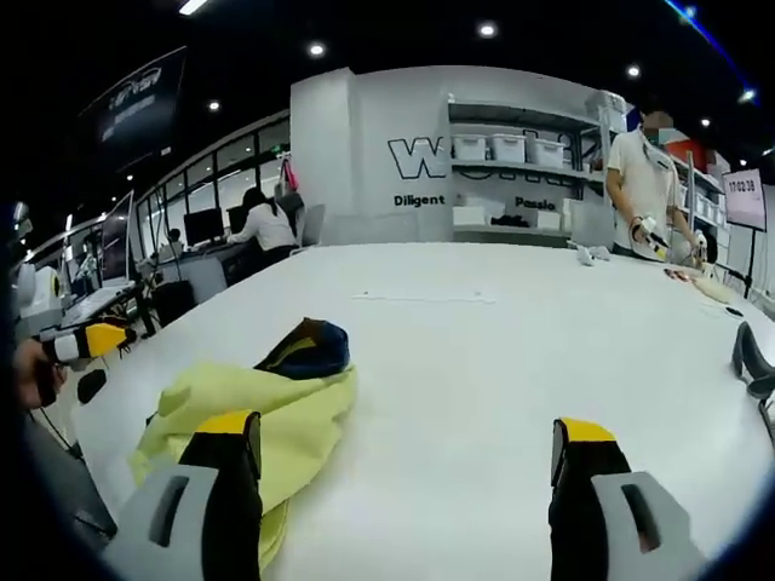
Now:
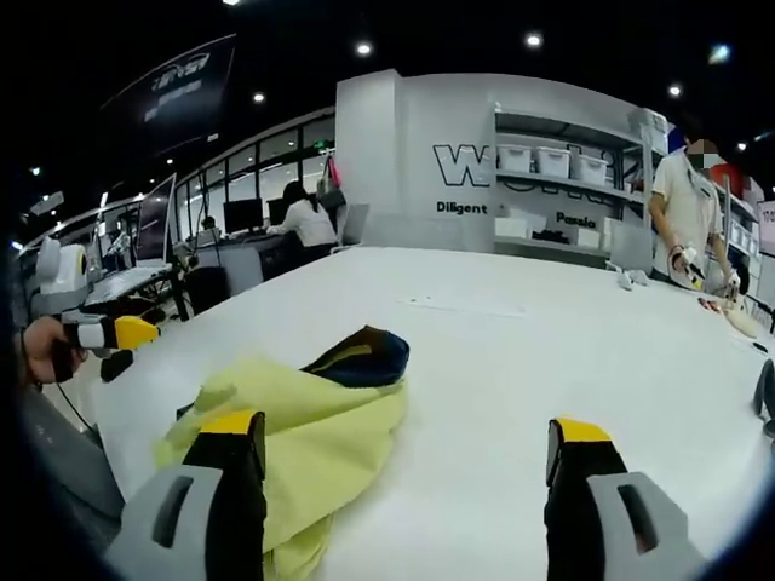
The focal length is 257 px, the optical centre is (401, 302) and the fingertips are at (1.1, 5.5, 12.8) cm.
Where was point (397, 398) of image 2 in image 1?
[343, 387]
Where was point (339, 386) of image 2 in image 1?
[288, 380]
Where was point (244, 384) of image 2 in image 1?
[198, 385]
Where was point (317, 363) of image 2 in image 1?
[269, 360]
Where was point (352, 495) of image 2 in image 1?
[305, 483]
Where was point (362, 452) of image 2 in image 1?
[309, 440]
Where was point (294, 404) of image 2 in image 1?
[245, 400]
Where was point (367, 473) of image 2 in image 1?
[315, 461]
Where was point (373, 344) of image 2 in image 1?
[314, 335]
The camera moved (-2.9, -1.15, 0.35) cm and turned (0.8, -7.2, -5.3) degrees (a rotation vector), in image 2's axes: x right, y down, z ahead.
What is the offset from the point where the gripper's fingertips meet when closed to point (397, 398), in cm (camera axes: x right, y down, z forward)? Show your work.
Same point in image 1: (343, 387)
Lens distortion: too large to triangulate
Depth by eye ≈ 23.3 cm
Right of the camera ≈ -0.3 cm
Down from the camera ≈ 9.2 cm
Offset = (right, down, depth) - fingertips = (-0.3, 9.2, 23.3) - (1.1, 5.5, 12.8) = (-1.4, 3.7, 10.5) cm
Between the fingers? no
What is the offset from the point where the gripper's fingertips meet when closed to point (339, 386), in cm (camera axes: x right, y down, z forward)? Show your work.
Same point in image 1: (288, 380)
Lens distortion: too large to triangulate
Depth by eye ≈ 23.9 cm
Right of the camera ≈ -6.1 cm
Down from the camera ≈ 8.3 cm
Offset = (right, down, depth) - fingertips = (-6.1, 8.3, 23.9) - (1.1, 5.5, 12.8) = (-7.2, 2.8, 11.1) cm
Between the fingers? no
